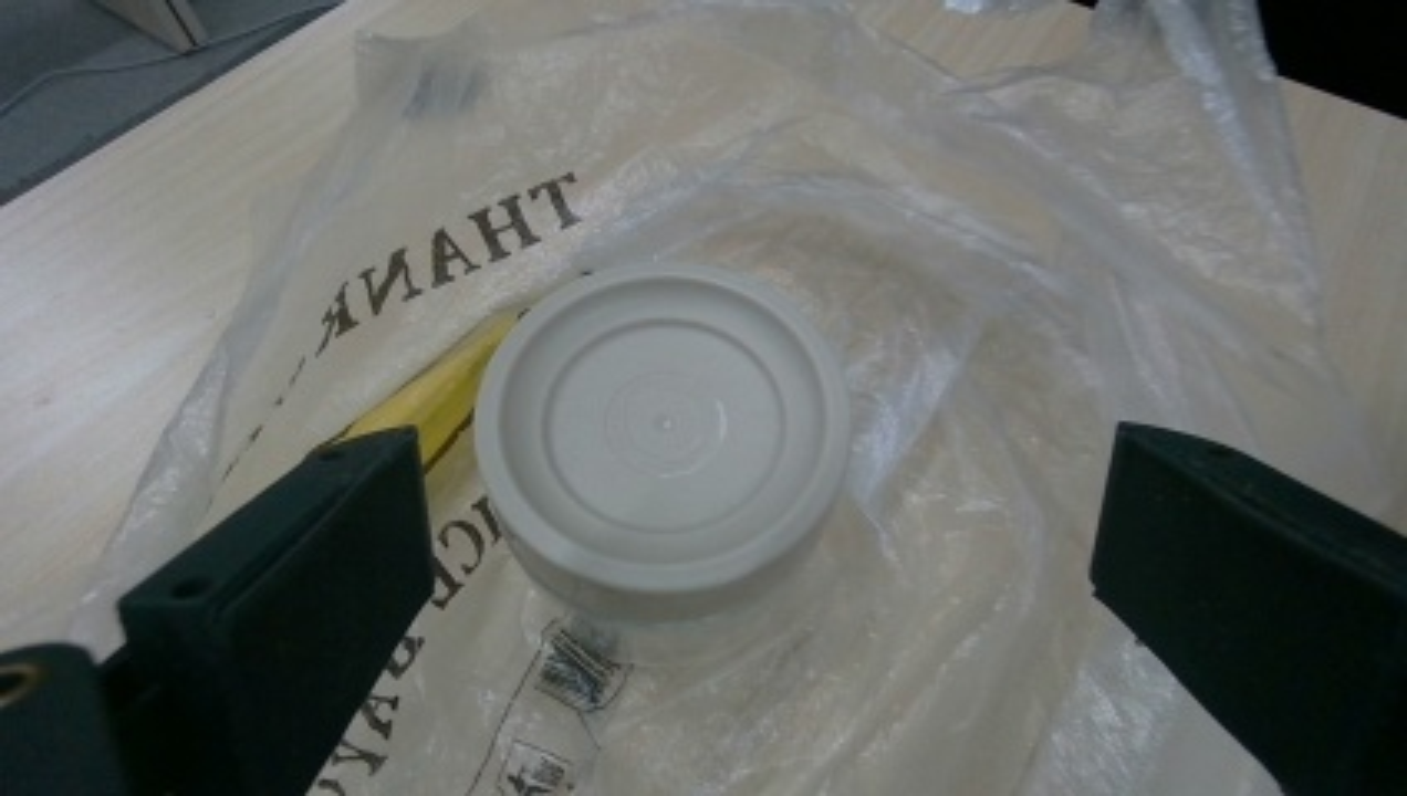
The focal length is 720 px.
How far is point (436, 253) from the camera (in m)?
0.223
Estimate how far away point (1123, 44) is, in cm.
17.4
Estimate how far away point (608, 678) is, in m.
0.202
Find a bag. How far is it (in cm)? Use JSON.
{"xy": [1023, 227], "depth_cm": 21.6}
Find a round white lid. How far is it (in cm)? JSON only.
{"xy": [662, 422], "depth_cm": 15.5}
